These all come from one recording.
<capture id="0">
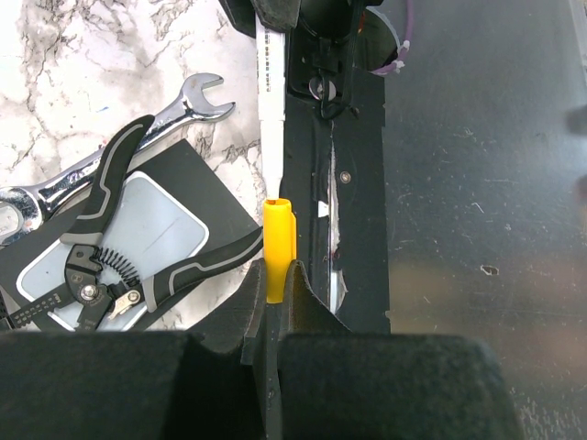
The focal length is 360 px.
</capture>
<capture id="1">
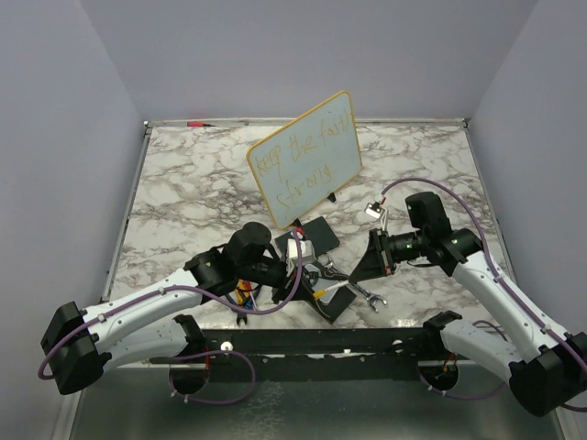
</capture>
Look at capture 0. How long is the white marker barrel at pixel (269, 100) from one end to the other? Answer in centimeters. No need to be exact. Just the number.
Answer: 6
